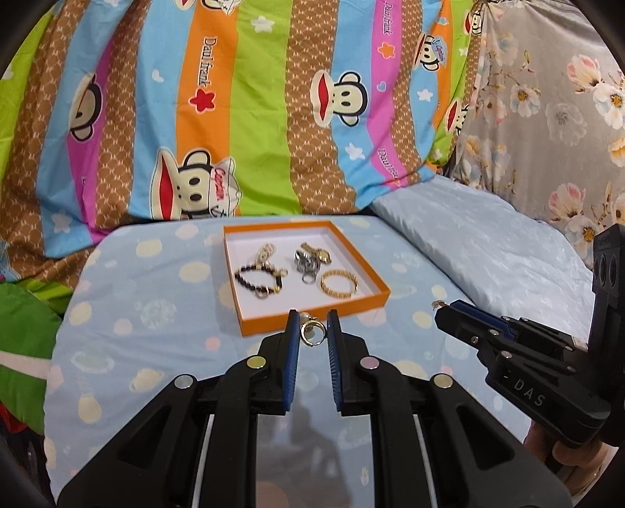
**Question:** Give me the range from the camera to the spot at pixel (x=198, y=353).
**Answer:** Seen from the camera, the spot at pixel (x=198, y=353) lies at a depth of 23.2 cm.

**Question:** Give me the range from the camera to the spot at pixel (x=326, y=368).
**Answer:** Seen from the camera, the spot at pixel (x=326, y=368) lies at a depth of 24.7 cm.

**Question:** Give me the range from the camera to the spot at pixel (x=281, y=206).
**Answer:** Seen from the camera, the spot at pixel (x=281, y=206) lies at a depth of 55.0 cm.

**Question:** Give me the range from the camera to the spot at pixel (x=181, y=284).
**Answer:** Seen from the camera, the spot at pixel (x=181, y=284) lies at a depth of 30.7 cm.

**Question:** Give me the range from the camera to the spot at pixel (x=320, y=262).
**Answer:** Seen from the camera, the spot at pixel (x=320, y=262) lies at a depth of 40.4 cm.

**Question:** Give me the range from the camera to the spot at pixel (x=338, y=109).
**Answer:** Seen from the camera, the spot at pixel (x=338, y=109) lies at a depth of 61.4 cm.

